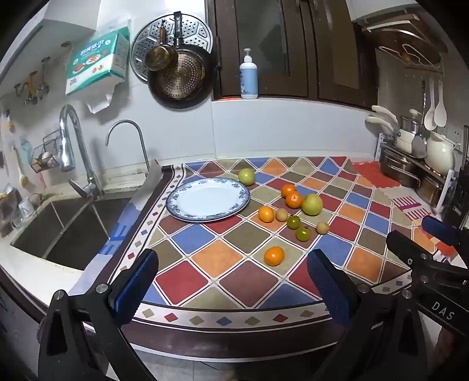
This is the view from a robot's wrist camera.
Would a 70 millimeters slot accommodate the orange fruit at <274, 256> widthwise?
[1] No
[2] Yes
[2] Yes
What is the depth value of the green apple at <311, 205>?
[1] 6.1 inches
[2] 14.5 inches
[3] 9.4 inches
[2] 14.5 inches
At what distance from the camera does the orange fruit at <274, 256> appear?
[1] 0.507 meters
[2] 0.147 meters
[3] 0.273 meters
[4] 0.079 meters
[3] 0.273 meters
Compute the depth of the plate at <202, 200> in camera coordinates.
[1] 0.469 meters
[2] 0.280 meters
[1] 0.469 meters
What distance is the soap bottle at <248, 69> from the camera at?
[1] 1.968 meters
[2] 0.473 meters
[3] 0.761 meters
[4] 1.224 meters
[2] 0.473 meters
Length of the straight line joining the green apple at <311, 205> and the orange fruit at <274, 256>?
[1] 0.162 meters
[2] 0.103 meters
[1] 0.162 meters
